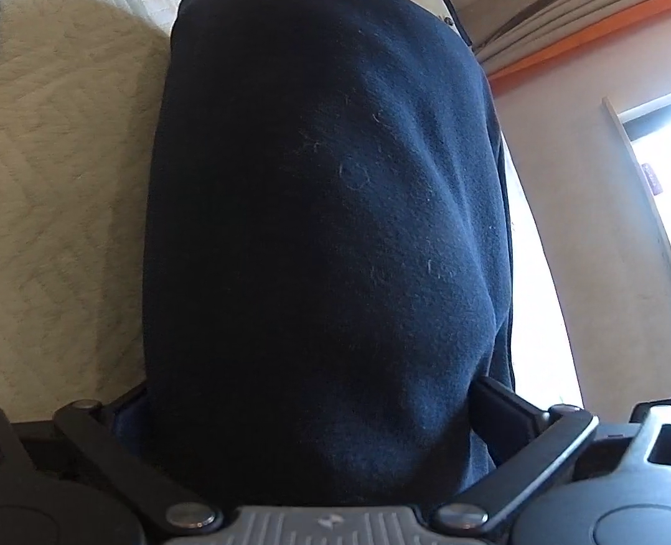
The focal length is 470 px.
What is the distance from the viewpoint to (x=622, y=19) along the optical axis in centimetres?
137.8

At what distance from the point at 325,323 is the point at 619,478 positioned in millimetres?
73

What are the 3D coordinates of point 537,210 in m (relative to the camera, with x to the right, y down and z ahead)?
(0.781, -0.238, 1.682)

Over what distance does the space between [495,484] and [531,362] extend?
560mm

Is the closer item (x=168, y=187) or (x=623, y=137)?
(x=168, y=187)

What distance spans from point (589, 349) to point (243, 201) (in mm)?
1748

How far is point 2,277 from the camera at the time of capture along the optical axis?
10.7cm

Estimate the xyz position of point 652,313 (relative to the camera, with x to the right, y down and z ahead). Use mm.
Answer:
(1160, 153, 1427)

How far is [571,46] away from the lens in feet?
4.956

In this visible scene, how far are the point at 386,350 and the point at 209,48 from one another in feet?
0.361

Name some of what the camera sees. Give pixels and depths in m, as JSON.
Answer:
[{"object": "dark navy fleece garment", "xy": [320, 200], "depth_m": 0.115}]

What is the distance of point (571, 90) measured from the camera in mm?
1607

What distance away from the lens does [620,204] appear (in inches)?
59.13

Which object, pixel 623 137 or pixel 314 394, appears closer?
pixel 314 394

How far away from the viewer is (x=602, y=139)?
5.054ft

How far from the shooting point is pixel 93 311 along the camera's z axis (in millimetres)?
130

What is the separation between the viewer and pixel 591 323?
1.544 metres

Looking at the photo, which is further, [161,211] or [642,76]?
[642,76]
